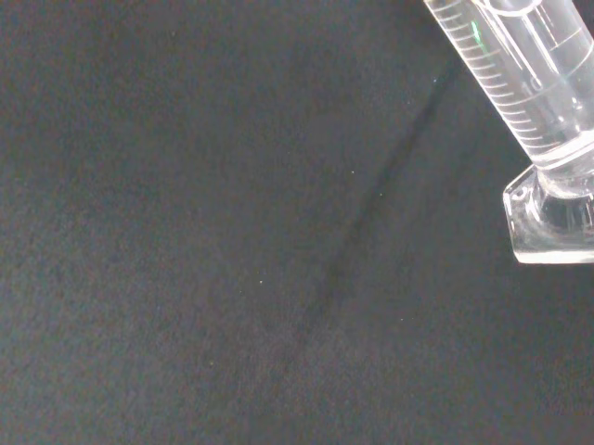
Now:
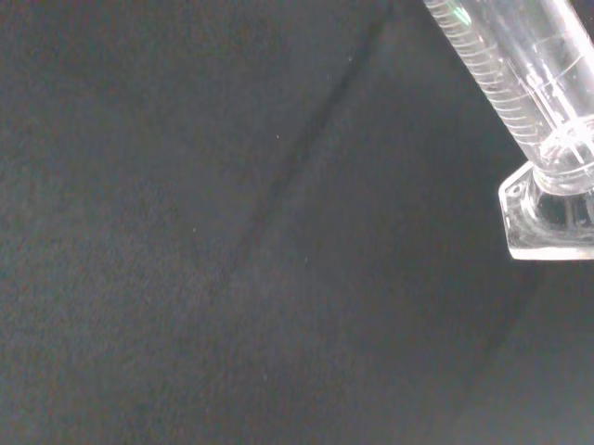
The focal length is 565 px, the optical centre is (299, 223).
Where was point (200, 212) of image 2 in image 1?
[267, 260]
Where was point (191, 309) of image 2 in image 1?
[262, 376]
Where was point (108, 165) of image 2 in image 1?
[165, 209]
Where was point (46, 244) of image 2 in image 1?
[102, 294]
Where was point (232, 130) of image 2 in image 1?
[299, 167]
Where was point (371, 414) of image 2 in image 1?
out of view
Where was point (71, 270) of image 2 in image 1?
[128, 324]
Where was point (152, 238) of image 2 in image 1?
[214, 290]
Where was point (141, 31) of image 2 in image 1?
[197, 71]
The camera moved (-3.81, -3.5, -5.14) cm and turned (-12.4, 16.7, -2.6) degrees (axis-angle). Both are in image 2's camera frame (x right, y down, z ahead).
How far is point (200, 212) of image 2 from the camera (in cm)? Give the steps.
Match in image 1: (267, 260)
Lens distortion: small
Corrected for the turn = (267, 260) rotated by (12.4, -16.7, 2.6) degrees = (93, 129)
Shift in x = 93 − 200 = -107 px
Pixels from centre = 93 − 299 = -206 px
Depth = (focal length × move right − pixels from centre × move ahead) / shift = (565 × (-3.81) − (-206) × (-5.14)) / (-107) = (-2152.65 − 1058.84) / (-107) = -3211.49 / (-107) = 30.0 cm
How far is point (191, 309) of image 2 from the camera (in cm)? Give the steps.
Match in image 1: (262, 376)
Lens distortion: small
Corrected for the turn = (262, 376) rotated by (12.4, -16.7, 2.6) degrees = (88, 249)
Shift in x = 88 − 191 = -103 px
Pixels from centre = 88 − 299 = -211 px
Depth = (focal length × move right − pixels from centre × move ahead) / shift = (565 × (-3.81) − (-211) × (-5.14)) / (-103) = (-2152.65 − 1084.54) / (-103) = -3237.19 / (-103) = 31.4 cm
